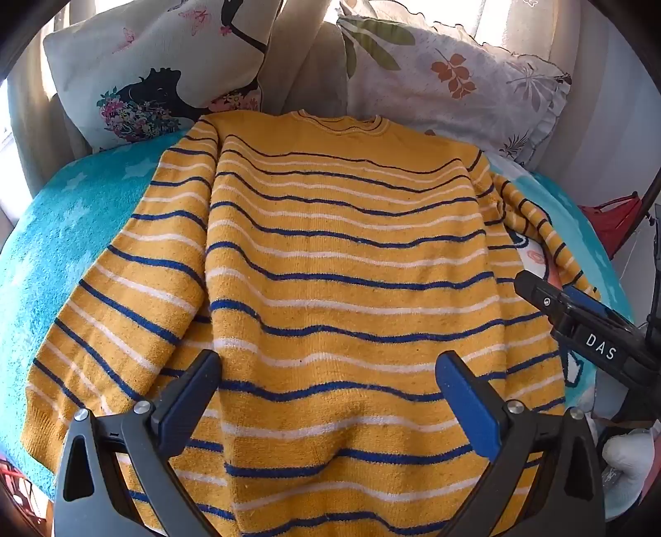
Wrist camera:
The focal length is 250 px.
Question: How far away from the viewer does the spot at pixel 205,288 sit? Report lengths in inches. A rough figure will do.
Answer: 6in.

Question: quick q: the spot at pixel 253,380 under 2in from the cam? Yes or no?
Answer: No.

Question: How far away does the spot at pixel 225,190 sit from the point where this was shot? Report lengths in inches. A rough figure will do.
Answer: 7in.

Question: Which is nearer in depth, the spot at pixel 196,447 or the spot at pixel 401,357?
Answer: The spot at pixel 196,447.

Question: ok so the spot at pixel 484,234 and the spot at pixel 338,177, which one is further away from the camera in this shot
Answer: The spot at pixel 338,177.

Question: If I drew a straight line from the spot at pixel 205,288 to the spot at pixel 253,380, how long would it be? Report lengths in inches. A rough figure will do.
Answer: 3in.

